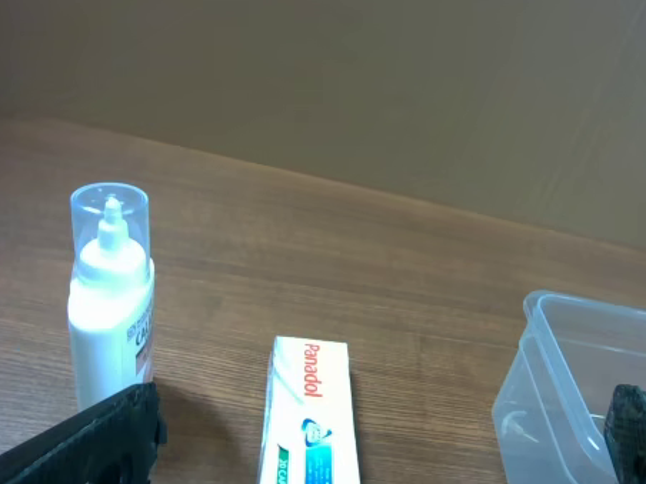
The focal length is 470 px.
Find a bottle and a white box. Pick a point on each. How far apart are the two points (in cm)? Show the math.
Bottle: at (110, 290), depth ≈ 19.8 cm
White box: at (307, 463), depth ≈ 23.7 cm
Gap across the image ≈ 12.1 cm
Depth gap = 23.7 − 19.8 = 3.9 cm
Straight-line distance = √(gap across the image² + depth gap²) = √(12.1² + 3.9²) = 12.7 cm
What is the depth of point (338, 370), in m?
0.298
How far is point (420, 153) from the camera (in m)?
0.592
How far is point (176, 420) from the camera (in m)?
0.268
